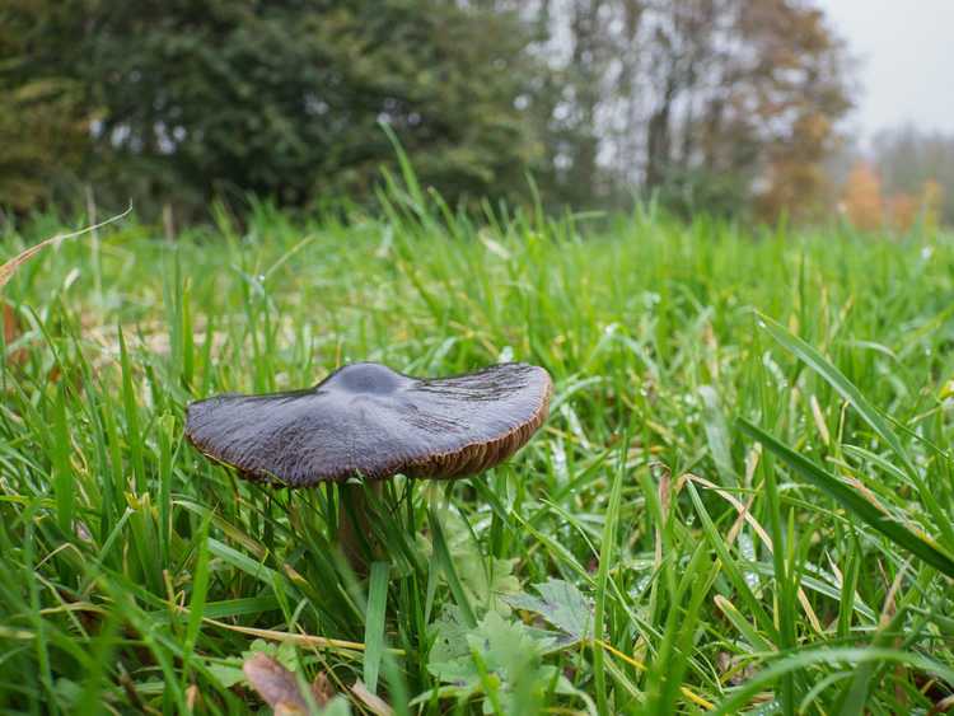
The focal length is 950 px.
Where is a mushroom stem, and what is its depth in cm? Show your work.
Pixel: (356, 524)
Edge pixels: (356, 482), (356, 574)
Span in the image = 574 − 482 = 92 px
True span ≈ 2.6 cm
Distance from the camera = focal length × true span ÷ span in the image = 950 × 2.6 ÷ 92 = 26.8 cm
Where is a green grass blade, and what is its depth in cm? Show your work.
Pixel: (375, 623)
Edge pixels: (370, 691), (379, 562)
Span in the image = √((379 − 370)² + (691 − 562)²) = 129 px
True span ≈ 3.2 cm
Distance from the camera = focal length × true span ÷ span in the image = 950 × 3.2 ÷ 129 = 23.6 cm
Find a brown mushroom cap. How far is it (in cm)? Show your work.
Pixel: (374, 424)
Edge pixels: (191, 439), (547, 408)
Span in the image = √((547 − 191)² + (439 − 408)²) = 357 px
True span ≈ 9.3 cm
Distance from the camera = focal length × true span ÷ span in the image = 950 × 9.3 ÷ 357 = 24.7 cm
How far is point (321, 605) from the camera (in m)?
0.254
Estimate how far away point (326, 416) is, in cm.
24.7
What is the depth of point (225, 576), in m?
0.269
